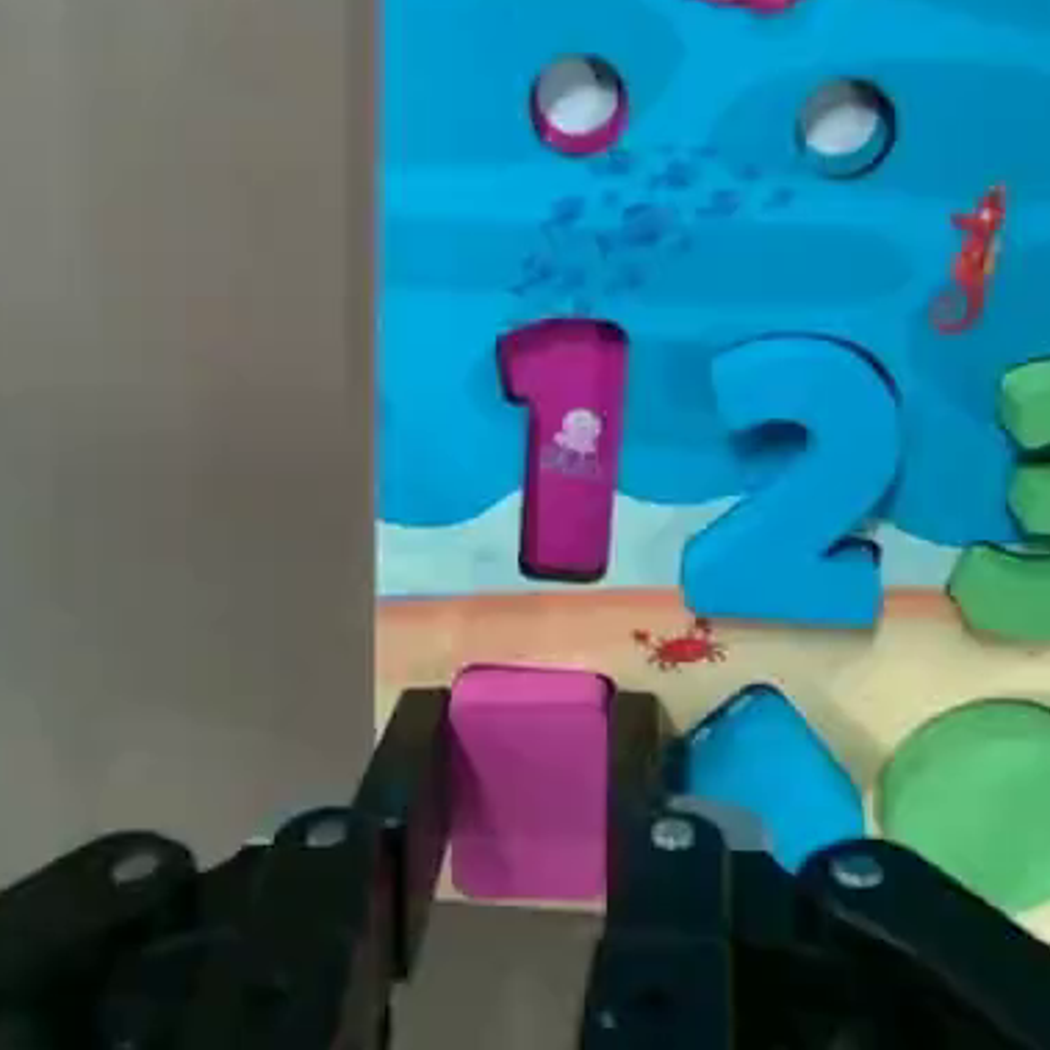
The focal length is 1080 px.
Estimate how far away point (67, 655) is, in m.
0.164
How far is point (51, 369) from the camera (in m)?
0.149
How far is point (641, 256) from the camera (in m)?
0.127
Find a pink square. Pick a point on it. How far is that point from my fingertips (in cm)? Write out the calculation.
Where the fingertips would meet: at (532, 749), depth ≈ 15.6 cm
Pink square: at (530, 788), depth ≈ 14.4 cm
Ahead = object depth - fingertip depth = 14.4 - 15.6 = -1.2 cm
Right of the fingertips ≈ 0.0 cm
Down from the fingertips ≈ 0.1 cm
Distance = sqrt(ahead^2 + right^2 + down^2) = sqrt((-1.2)^2 + 0.0^2 + 0.1^2) = 1.2 cm
